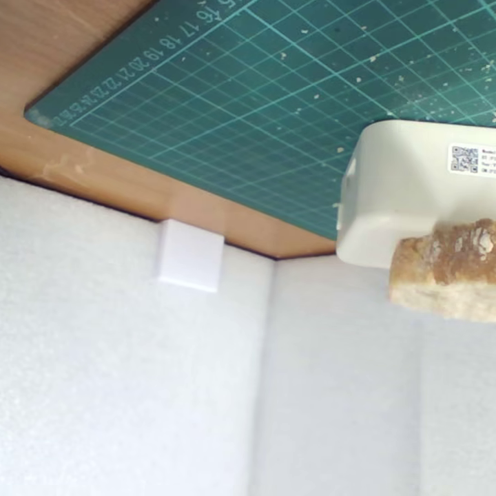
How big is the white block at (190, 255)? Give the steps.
Physical size ≈ 7.2 cm
Edge pixels: (159, 249), (221, 261)
Size in the image = sqrt((221 - 159)^2 + (261 - 249)^2) = 63 px
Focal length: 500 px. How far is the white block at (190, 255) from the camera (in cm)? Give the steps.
Depth = focal length * physical size / size in the image = 500 * 7.2 / 63 = 57.1 cm
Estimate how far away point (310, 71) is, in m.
0.25
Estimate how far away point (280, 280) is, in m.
0.63
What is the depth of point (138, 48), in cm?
24.7
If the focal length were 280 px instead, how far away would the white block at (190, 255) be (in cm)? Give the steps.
Depth = focal length * physical size / size in the image = 280 * 7.2 / 63 = 32.0 cm
